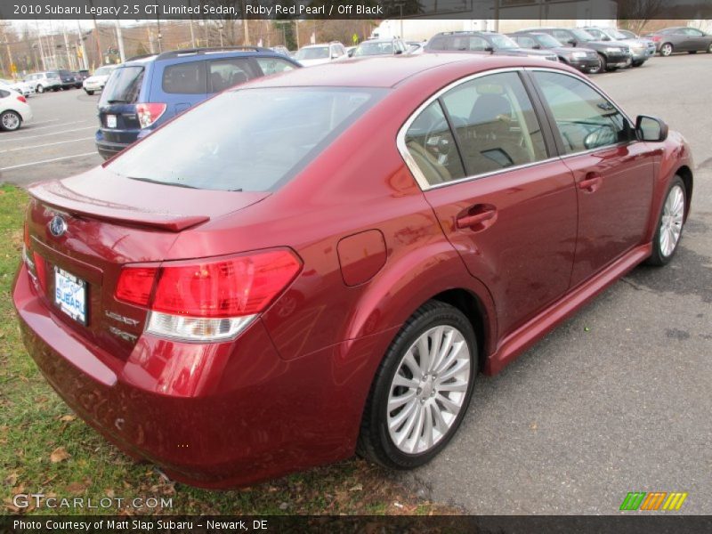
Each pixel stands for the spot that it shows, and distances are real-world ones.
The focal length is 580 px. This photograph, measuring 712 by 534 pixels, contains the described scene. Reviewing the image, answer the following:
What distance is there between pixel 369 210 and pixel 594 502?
1.47m

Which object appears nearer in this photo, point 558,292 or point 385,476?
point 385,476

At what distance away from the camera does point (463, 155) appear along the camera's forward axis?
8.66 feet

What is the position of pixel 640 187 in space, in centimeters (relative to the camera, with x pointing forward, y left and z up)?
(377, -184, 51)

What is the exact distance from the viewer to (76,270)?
2105 mm

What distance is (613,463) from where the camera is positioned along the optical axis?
2533 mm

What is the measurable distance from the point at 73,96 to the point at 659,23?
49.7 m

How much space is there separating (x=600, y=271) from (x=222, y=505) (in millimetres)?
2581

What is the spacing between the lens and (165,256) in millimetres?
1819

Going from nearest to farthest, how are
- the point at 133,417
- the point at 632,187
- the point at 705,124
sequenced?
the point at 133,417 → the point at 632,187 → the point at 705,124

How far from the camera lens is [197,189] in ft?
7.33

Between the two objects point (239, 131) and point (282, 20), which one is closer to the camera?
point (239, 131)

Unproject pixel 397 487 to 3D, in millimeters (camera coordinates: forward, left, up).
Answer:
(2471, -175, -932)

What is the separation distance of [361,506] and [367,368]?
652mm

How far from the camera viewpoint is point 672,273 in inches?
174

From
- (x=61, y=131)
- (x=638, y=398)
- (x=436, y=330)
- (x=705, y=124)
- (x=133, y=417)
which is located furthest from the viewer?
(x=61, y=131)

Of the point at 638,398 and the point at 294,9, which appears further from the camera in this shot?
the point at 294,9

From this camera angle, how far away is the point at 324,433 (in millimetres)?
2105

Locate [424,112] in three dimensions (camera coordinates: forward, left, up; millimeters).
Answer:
(2510, -297, 664)

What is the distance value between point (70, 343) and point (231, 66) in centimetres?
731

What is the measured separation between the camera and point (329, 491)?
2.45 metres

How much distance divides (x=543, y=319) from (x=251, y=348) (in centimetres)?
186

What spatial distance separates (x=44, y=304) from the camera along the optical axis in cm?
245
